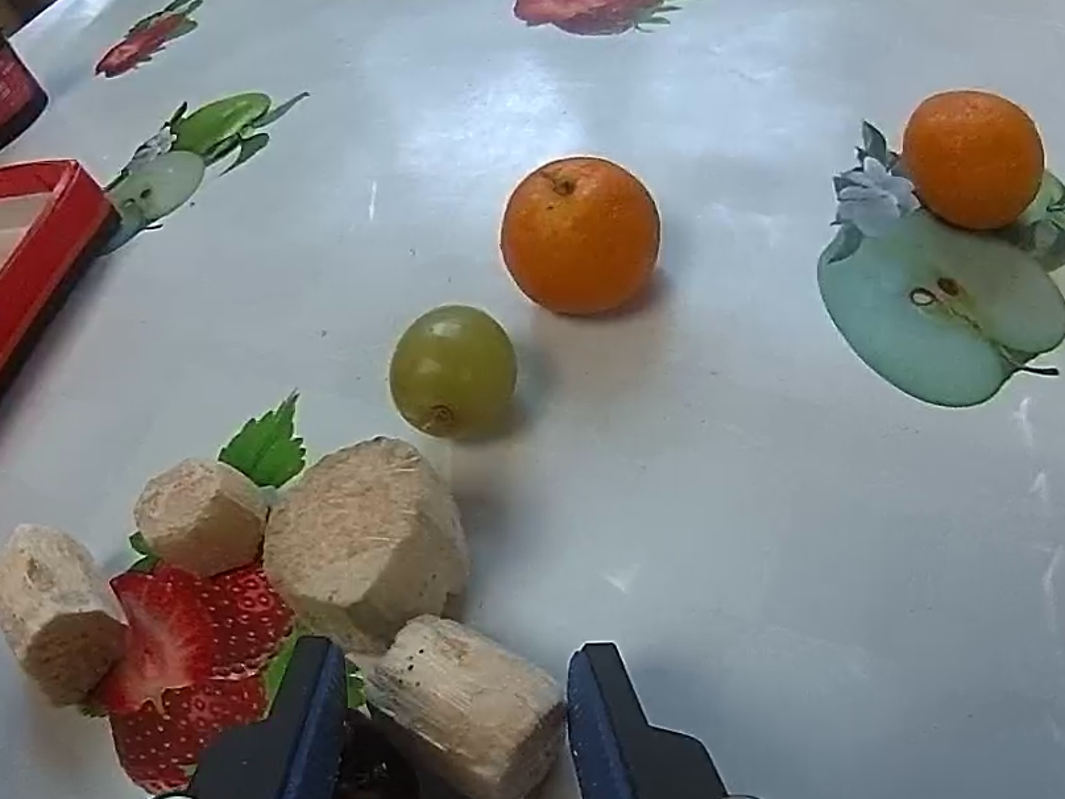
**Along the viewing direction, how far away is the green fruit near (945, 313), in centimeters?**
Somewhere near 15.3 cm.

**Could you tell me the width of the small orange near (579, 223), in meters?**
0.034 m wide.

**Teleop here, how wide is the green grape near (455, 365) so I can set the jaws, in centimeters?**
Best guess: 2.6 cm.

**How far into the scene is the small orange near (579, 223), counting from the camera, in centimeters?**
Roughly 16.1 cm.

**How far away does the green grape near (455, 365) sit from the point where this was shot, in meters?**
I'd estimate 0.159 m.

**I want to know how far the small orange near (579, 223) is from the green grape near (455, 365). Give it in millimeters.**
About 40 mm apart.

